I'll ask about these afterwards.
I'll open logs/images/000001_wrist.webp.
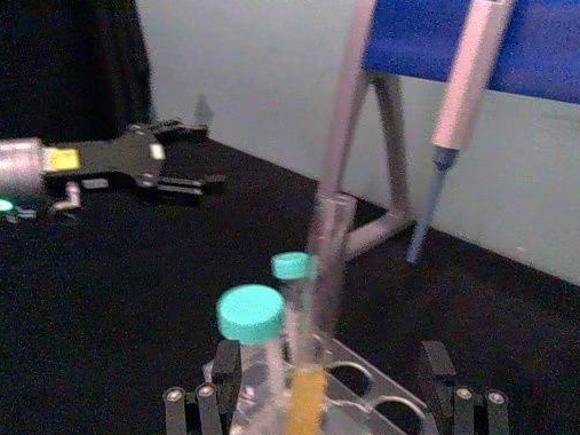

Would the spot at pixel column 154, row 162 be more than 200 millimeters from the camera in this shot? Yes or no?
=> yes
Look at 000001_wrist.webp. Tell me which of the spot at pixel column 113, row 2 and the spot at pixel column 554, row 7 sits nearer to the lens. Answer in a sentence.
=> For the spot at pixel column 113, row 2 versus the spot at pixel column 554, row 7, closer to the camera is the spot at pixel column 554, row 7.
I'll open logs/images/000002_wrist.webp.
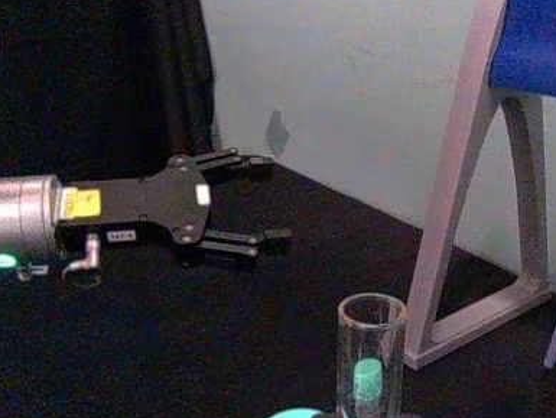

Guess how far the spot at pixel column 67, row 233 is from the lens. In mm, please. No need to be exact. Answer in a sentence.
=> The distance between the camera and the spot at pixel column 67, row 233 comes out to 380 millimeters.
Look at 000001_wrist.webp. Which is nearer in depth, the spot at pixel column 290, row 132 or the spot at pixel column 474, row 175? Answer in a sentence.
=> For the spot at pixel column 290, row 132 versus the spot at pixel column 474, row 175, closer to the camera is the spot at pixel column 474, row 175.
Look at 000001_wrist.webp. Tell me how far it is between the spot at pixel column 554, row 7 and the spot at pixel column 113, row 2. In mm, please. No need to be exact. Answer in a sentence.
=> As the crow flies, the spot at pixel column 554, row 7 to the spot at pixel column 113, row 2 is 863 millimeters.
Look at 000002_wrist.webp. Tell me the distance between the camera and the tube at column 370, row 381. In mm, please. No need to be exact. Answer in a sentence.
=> As far as I can tell, the tube at column 370, row 381 is 130 millimeters from the camera.
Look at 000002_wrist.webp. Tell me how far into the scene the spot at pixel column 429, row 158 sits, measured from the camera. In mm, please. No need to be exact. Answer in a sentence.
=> The range from the camera to the spot at pixel column 429, row 158 is 607 millimeters.
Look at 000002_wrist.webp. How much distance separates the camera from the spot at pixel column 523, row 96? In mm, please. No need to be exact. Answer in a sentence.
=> The distance between the lens and the spot at pixel column 523, row 96 is 382 millimeters.
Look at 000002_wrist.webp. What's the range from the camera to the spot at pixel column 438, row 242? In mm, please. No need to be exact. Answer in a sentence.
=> The camera is separated from the spot at pixel column 438, row 242 by 389 millimeters.
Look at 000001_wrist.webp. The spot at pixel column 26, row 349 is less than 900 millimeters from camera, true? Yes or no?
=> yes
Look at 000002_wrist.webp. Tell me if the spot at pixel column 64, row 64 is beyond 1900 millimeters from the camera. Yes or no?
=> no
